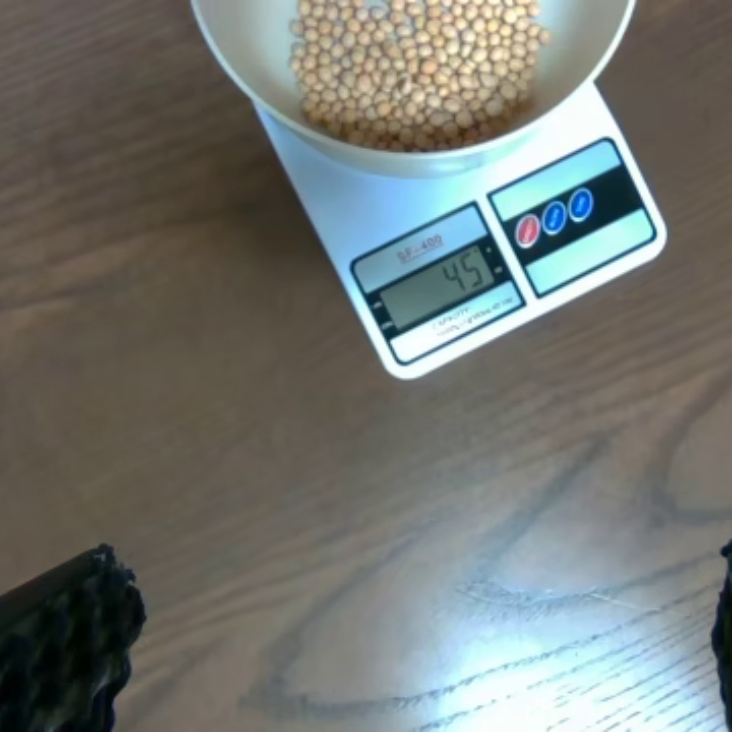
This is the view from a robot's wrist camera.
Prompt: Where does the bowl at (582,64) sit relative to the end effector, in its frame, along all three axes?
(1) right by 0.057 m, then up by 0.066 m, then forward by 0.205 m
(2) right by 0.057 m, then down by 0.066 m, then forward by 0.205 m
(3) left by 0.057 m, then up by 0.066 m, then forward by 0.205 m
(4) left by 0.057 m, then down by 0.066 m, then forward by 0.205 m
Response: (1) right by 0.057 m, then up by 0.066 m, then forward by 0.205 m

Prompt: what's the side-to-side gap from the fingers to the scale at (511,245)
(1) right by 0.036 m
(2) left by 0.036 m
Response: (1) right by 0.036 m

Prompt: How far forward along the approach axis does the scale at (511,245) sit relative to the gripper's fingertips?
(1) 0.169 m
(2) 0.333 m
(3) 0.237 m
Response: (3) 0.237 m

